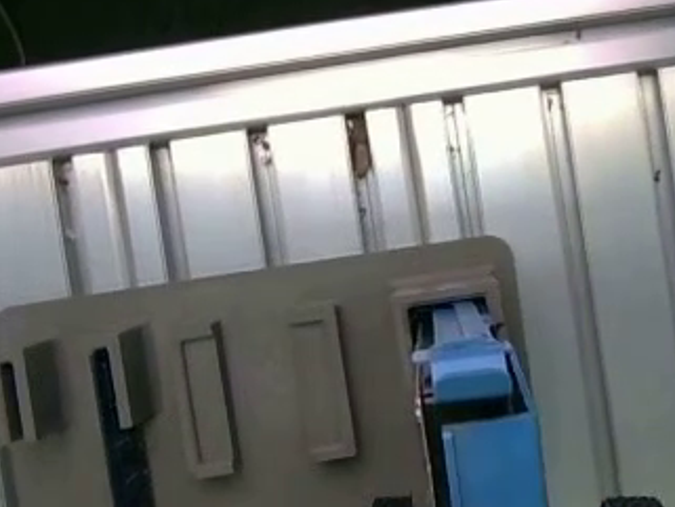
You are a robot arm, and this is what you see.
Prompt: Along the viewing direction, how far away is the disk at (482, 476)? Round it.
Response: ~7 inches

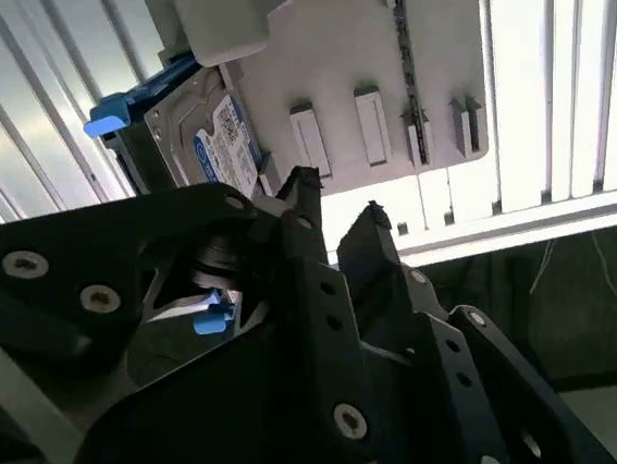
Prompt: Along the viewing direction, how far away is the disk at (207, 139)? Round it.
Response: ~9 inches

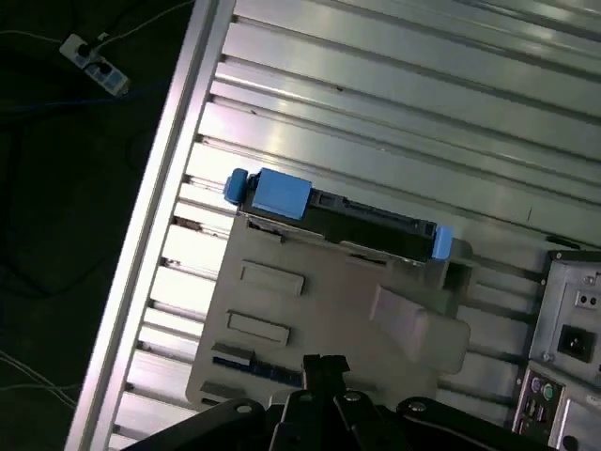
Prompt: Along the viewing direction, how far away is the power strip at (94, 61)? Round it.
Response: ~46 inches

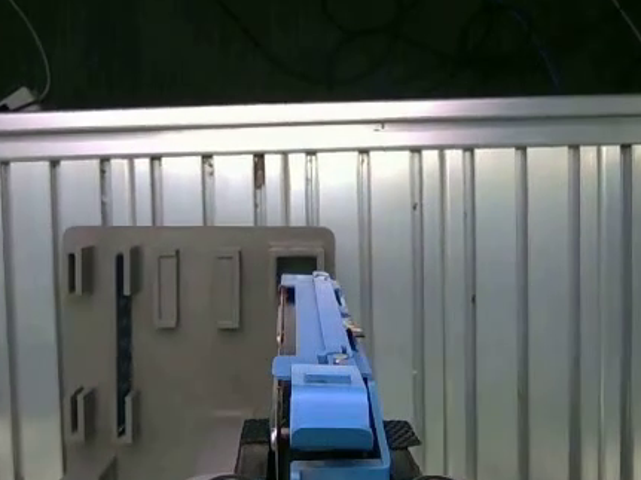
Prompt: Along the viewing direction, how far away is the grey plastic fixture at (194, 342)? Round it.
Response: ~18 inches

